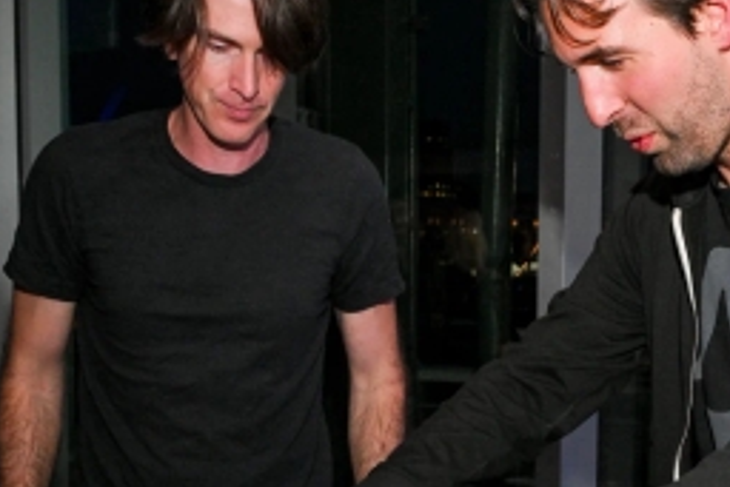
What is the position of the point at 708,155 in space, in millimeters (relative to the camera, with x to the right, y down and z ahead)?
(384, -101, 1319)

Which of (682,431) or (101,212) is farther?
(101,212)

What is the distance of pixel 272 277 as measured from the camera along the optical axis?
2014 mm

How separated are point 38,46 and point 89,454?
2.07m

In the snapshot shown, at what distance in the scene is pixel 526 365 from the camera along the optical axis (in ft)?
5.13

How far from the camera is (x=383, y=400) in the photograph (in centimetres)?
215

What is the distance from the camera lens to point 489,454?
1484 millimetres

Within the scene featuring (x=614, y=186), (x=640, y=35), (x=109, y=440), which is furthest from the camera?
(x=614, y=186)

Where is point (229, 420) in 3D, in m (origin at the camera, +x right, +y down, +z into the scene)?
(-0.21, 0.29, 1.97)

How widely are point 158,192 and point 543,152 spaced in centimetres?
82

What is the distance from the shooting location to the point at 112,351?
2.02m

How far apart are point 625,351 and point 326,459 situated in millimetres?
679

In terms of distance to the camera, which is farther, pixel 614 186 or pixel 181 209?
pixel 614 186

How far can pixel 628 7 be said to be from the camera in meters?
1.28

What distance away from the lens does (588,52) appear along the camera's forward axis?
1.32 m

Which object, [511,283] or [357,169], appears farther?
[511,283]

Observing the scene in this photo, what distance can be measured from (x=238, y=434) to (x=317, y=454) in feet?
0.53

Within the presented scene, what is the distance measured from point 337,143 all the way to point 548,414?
0.81 m

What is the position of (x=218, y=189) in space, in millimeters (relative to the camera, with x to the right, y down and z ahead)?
(-238, -87, 2067)

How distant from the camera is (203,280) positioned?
78.5 inches

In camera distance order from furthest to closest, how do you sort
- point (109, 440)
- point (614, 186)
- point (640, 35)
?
point (614, 186) → point (109, 440) → point (640, 35)

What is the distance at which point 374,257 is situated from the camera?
212 centimetres

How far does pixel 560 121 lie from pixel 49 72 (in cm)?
195
